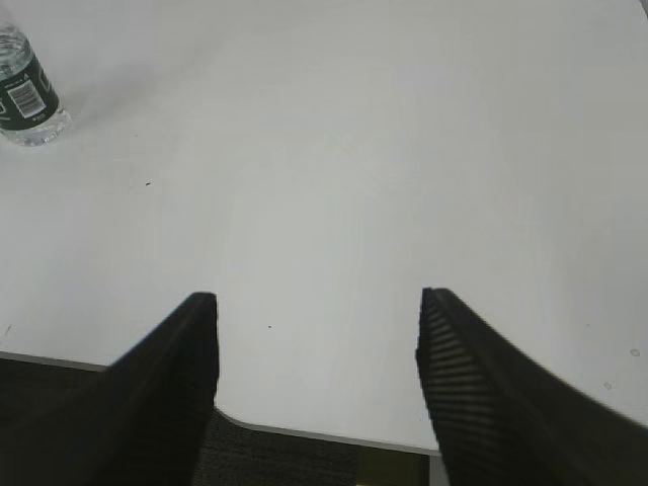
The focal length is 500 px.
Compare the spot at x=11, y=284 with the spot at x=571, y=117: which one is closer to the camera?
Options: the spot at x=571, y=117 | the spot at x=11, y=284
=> the spot at x=11, y=284
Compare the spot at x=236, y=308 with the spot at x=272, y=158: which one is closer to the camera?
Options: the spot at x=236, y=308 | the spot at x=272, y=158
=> the spot at x=236, y=308
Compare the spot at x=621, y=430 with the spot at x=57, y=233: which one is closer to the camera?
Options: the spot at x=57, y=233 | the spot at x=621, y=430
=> the spot at x=621, y=430
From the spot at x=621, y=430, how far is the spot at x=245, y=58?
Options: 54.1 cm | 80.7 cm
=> 54.1 cm
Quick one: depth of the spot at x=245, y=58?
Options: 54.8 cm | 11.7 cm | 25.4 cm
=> 54.8 cm
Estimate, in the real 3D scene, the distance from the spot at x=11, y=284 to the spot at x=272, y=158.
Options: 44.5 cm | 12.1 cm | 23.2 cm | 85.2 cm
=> 23.2 cm
